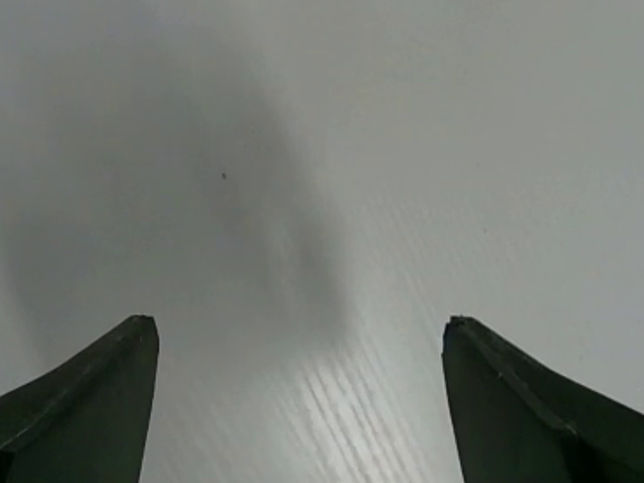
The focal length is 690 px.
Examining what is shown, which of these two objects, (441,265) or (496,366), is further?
(441,265)

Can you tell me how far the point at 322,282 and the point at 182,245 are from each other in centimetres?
5.4

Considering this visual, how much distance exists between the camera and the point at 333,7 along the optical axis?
26.1cm

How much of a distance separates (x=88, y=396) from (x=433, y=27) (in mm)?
211

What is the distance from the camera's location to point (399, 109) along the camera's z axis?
0.872 feet

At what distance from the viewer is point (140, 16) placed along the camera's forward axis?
0.822 feet

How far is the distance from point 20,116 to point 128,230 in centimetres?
5.6

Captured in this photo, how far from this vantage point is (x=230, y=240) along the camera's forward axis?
257 mm

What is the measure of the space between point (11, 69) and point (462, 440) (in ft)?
0.669

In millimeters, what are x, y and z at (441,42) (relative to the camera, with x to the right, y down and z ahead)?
(47, -77, 268)

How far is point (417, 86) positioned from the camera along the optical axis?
0.267 meters

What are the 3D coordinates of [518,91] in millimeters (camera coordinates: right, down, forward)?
(78, -59, 273)

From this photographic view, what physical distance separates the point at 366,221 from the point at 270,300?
0.155 feet

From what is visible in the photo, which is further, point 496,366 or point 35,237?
point 35,237

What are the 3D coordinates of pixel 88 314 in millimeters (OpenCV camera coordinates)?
(-85, 26, 250)

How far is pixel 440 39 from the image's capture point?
0.267 metres

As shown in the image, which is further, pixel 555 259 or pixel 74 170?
pixel 555 259

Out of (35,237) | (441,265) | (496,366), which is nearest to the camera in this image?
(496,366)

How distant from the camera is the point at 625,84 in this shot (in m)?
0.279

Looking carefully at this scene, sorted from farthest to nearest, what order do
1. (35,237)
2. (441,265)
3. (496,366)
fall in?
(441,265) > (35,237) > (496,366)

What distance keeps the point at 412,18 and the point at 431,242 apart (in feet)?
0.286

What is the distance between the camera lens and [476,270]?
272 mm

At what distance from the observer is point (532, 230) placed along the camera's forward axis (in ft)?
0.901
